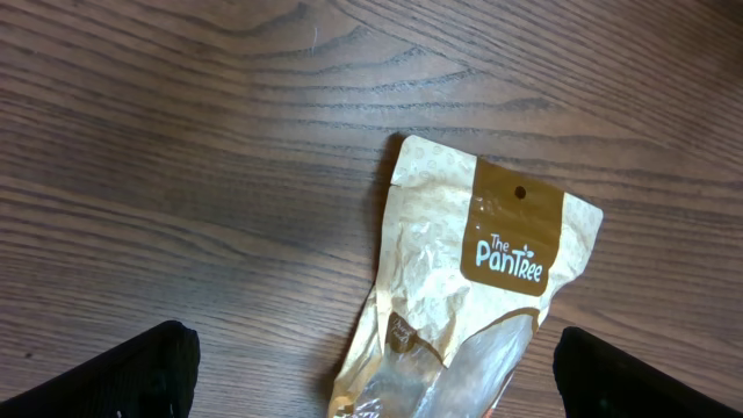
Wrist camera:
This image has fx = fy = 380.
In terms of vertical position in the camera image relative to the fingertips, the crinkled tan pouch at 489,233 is further up.
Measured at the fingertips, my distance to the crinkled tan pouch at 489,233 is 13 cm.
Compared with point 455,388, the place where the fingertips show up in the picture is higher.
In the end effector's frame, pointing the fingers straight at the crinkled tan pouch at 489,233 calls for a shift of 6 cm to the right and 3 cm down.
